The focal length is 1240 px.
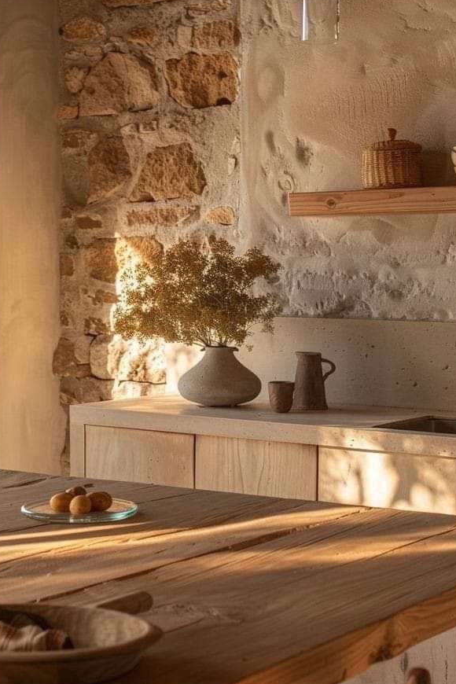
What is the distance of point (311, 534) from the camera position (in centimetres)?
212

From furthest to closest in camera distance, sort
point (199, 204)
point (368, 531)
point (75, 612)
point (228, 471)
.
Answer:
point (199, 204)
point (228, 471)
point (368, 531)
point (75, 612)

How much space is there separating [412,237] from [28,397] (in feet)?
5.53

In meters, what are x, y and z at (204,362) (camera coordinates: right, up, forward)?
(-0.08, -0.07, 4.06)

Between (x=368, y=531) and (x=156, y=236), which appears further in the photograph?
(x=156, y=236)

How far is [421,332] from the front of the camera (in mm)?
4045

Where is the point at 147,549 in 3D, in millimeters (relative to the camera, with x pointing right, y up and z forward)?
(-129, -331, 1990)

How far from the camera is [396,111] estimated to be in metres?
4.10

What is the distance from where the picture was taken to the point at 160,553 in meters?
1.96

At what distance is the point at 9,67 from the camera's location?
474 cm

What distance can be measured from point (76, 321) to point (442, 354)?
1609 millimetres

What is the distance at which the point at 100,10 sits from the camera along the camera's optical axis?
4.80 meters

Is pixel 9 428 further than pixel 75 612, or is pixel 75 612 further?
pixel 9 428

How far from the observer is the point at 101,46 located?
15.8ft

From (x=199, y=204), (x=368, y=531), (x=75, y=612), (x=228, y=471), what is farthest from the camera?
(x=199, y=204)

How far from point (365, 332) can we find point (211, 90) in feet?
3.59

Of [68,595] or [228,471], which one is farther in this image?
[228,471]

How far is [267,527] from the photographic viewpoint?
7.11 feet

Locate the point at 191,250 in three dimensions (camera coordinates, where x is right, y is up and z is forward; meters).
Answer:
(-0.12, 0.30, 4.10)

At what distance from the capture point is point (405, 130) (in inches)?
161

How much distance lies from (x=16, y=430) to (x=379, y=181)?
1779 mm

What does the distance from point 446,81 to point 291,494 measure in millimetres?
1436

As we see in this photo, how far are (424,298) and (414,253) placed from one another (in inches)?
6.0
